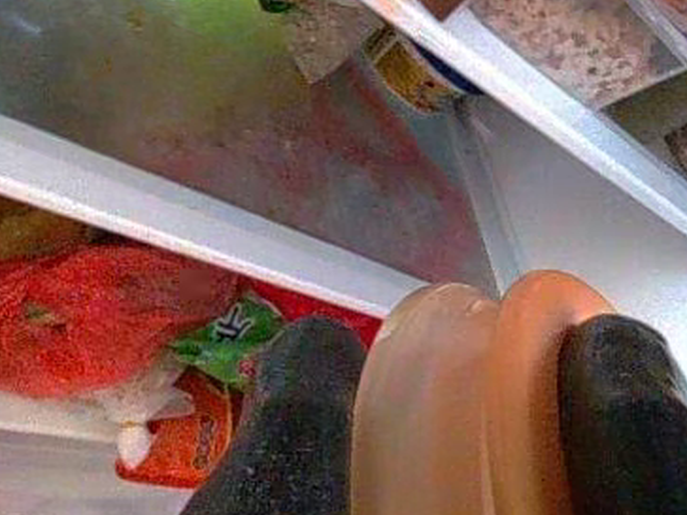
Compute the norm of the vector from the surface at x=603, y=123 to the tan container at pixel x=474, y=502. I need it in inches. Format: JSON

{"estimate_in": 12.8}

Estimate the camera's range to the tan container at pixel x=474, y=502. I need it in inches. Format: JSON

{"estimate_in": 2.8}

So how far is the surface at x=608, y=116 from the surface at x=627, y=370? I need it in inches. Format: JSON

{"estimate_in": 13.3}

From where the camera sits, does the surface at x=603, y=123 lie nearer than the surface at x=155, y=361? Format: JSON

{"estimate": true}

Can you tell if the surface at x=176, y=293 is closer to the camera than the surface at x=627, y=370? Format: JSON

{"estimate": false}

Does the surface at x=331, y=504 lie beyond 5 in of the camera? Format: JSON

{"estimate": false}

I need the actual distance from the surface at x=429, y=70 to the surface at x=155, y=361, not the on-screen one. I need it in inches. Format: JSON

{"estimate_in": 12.0}

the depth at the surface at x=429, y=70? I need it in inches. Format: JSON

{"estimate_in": 24.2}

